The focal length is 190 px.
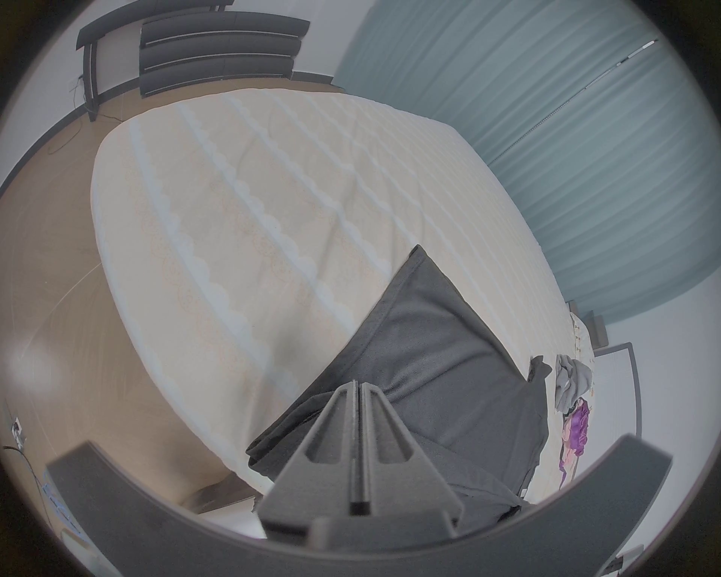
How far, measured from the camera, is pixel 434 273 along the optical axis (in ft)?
0.786

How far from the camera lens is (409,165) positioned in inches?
13.88

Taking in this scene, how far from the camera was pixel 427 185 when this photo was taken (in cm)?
35.6

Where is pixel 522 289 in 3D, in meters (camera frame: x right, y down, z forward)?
(0.460, 0.002, 0.449)

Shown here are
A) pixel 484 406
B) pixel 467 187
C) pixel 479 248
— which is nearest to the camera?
pixel 484 406

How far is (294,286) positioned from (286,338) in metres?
0.045

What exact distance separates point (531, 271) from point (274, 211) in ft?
2.686

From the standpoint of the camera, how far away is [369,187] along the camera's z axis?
263mm

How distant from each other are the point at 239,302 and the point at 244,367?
5.1 centimetres

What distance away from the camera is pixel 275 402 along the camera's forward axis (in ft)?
0.429

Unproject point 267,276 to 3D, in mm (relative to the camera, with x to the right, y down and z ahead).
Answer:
(-79, -10, 158)

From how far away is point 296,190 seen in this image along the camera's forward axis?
202mm

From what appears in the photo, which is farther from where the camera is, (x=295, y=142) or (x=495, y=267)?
(x=495, y=267)

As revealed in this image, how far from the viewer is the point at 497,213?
1.834 ft

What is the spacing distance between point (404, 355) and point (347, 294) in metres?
0.086

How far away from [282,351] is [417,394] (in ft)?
0.459

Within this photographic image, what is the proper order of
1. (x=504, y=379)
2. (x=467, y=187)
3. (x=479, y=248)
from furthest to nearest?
(x=467, y=187) > (x=479, y=248) > (x=504, y=379)

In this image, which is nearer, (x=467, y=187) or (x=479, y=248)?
(x=479, y=248)

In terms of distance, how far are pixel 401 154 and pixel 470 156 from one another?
0.702 meters

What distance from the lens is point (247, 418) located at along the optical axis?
0.117 m

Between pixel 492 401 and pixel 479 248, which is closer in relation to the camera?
pixel 492 401

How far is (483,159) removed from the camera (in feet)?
3.522

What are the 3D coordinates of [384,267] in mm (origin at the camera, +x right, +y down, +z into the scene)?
(29, -24, 224)
